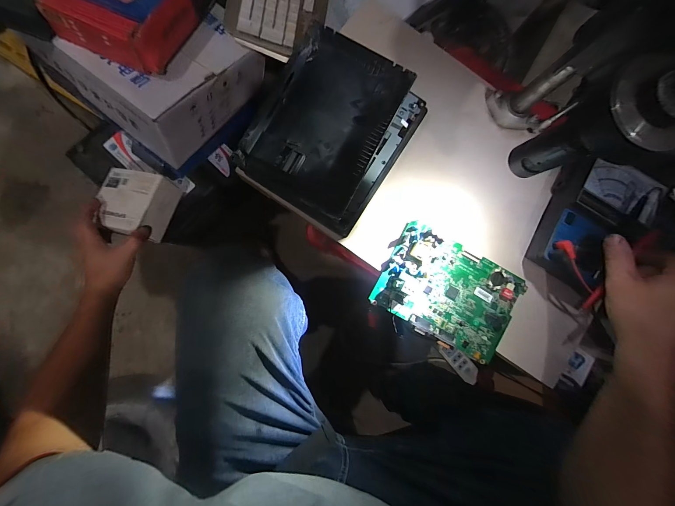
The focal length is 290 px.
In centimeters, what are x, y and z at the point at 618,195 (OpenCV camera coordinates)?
(35.1, -7.2, 35.9)

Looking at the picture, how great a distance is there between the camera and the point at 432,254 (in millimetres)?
365

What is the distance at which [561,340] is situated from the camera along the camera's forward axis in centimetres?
38.4

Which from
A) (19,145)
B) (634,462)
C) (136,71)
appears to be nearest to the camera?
(634,462)

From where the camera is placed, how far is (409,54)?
38.6cm

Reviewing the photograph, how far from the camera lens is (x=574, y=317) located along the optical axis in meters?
0.379

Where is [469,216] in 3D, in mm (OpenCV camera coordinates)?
(187, -51, 405)

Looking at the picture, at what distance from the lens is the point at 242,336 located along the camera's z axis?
0.295 metres

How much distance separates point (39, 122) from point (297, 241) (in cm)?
74.4

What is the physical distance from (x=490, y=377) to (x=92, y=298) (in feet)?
2.847

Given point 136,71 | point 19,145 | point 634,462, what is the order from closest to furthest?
point 634,462, point 136,71, point 19,145

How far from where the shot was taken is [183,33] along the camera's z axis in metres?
0.442

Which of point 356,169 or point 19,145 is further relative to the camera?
point 19,145

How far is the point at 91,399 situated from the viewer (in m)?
0.378

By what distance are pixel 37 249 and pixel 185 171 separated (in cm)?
54.5

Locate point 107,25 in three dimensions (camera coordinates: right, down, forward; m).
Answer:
(-0.298, -0.295, 0.372)

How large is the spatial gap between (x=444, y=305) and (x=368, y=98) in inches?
10.70

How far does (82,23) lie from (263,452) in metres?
0.606

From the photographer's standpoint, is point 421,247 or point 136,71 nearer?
point 421,247

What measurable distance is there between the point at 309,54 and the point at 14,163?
91.0cm

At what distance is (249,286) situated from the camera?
0.296m

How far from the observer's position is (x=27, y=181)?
0.756m

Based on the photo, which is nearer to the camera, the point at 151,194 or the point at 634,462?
the point at 634,462
